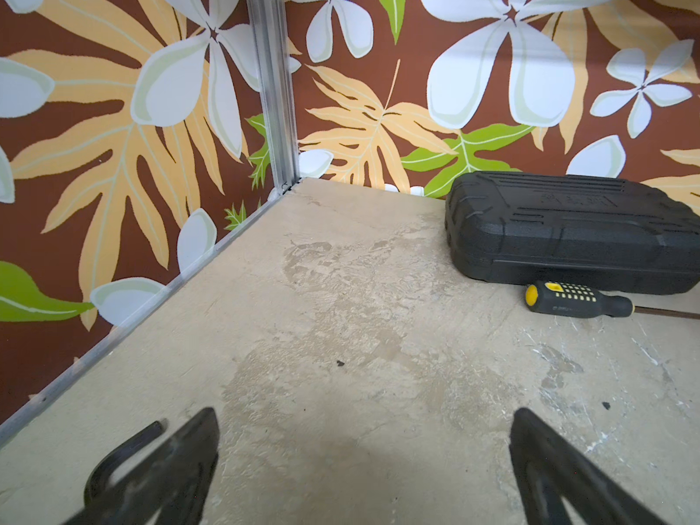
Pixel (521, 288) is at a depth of 0.297 metres.
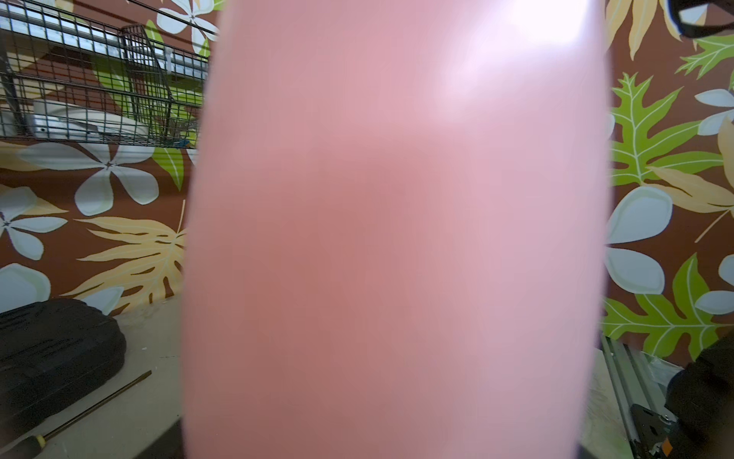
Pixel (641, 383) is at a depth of 0.459 metres.
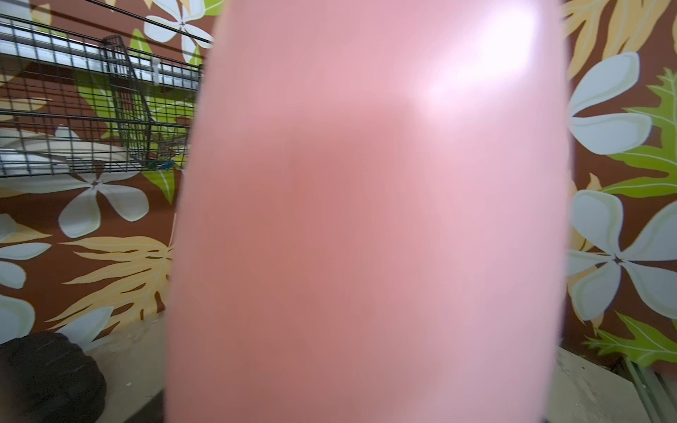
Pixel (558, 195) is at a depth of 0.070 metres.
